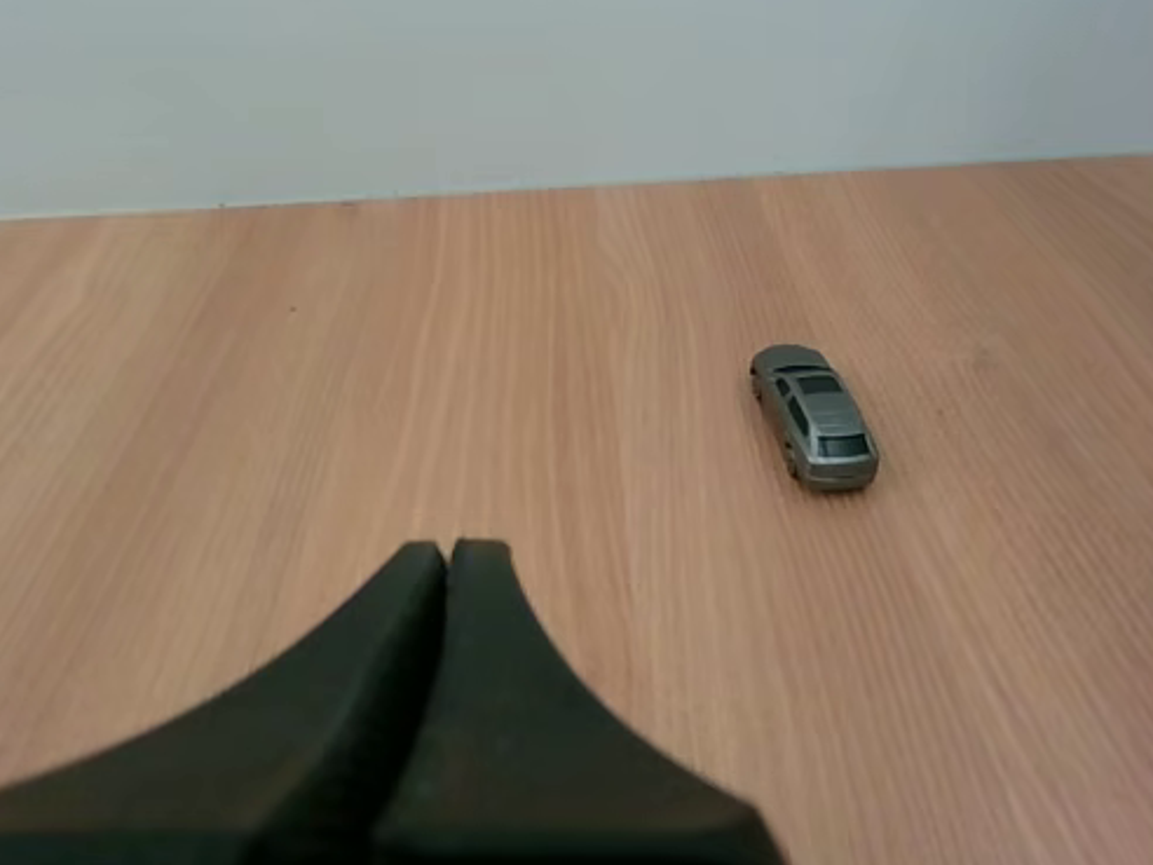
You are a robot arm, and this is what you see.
Judging by the image, how wide do you think the small grey toy car seen at [816, 420] is?
[A] 0.027 metres
[B] 0.058 metres
[C] 0.125 metres
A
Report the depth value at the small grey toy car seen at [816, 420].
[A] 0.170 metres
[B] 0.296 metres
B
